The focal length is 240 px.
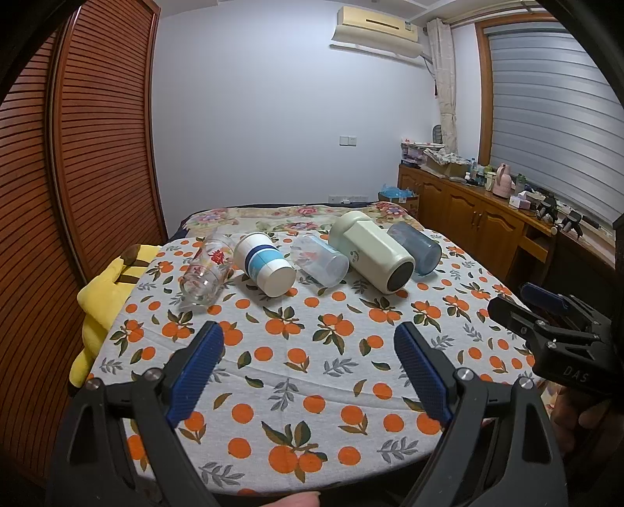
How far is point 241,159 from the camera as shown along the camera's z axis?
1985 mm

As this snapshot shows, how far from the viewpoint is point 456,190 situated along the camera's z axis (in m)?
1.51

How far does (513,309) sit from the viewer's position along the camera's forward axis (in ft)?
0.39

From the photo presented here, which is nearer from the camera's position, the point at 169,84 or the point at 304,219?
the point at 304,219

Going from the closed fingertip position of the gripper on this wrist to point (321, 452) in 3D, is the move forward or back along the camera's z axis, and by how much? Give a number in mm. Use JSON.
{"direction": "forward", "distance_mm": 21}

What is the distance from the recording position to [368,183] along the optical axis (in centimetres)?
232.0

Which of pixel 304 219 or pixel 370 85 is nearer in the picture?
pixel 304 219

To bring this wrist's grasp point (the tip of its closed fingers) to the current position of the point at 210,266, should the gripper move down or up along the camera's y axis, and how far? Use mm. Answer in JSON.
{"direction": "up", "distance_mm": 25}

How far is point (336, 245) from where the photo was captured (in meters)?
0.39

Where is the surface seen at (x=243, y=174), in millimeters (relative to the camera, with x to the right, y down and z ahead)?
(-615, -777, 2060)

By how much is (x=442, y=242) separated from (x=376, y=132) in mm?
1978

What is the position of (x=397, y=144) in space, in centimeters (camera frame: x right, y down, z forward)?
(90.2, -117.3, 214.6)

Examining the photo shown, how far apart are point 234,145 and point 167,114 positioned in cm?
76.5

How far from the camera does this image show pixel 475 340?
10.01 inches

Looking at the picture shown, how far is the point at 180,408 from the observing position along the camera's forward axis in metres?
0.06

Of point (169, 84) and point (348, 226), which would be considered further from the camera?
point (169, 84)

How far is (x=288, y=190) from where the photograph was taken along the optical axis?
2.22 m

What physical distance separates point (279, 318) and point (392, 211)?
132.2cm

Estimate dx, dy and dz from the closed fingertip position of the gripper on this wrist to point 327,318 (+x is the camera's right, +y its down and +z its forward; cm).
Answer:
(2.2, 4.1, 17.0)

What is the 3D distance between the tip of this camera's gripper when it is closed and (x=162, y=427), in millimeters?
96

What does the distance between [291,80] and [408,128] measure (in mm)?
1259

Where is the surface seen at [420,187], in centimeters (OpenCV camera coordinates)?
(99.9, -64.5, 193.9)

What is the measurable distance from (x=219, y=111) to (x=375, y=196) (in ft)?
5.79

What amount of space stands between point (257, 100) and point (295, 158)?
2.164 ft

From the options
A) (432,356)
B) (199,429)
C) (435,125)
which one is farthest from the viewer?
(435,125)

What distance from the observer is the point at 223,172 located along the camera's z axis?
201.3 cm

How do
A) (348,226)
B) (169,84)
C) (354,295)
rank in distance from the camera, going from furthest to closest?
(169,84) > (348,226) > (354,295)
